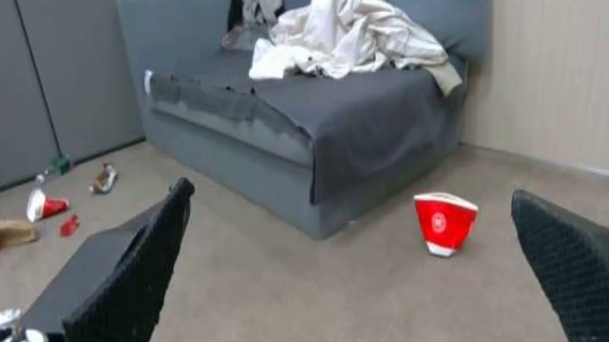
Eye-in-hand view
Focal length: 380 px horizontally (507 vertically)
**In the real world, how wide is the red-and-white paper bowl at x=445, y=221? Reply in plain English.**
The span of the red-and-white paper bowl at x=445, y=221 from edge to edge is 13.1 cm.

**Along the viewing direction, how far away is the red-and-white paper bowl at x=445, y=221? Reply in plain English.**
The depth at the red-and-white paper bowl at x=445, y=221 is 90.9 cm.

